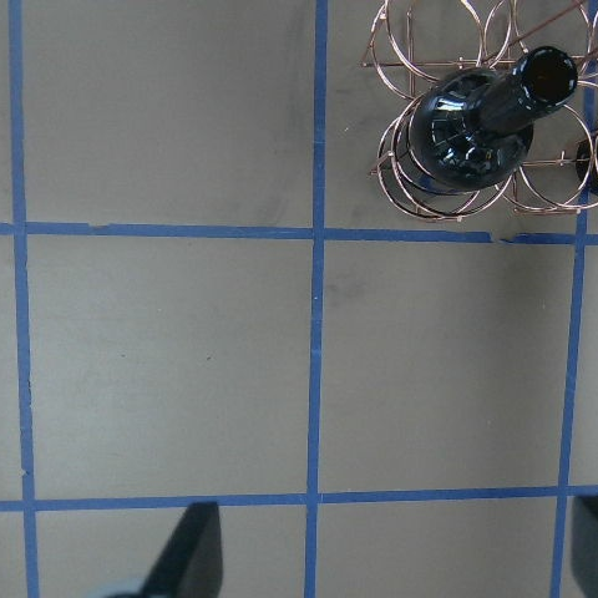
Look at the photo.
(1) I want to point straight at the bottle at pixel (469, 133). In my camera view, up or down?
Solution: up
(2) How should I move, left or right, to get my gripper in line with the bottle at pixel (469, 133)?
Solution: right
(3) What's the depth to the bottle at pixel (469, 133)? I need it in centimeters.
Solution: 31.9
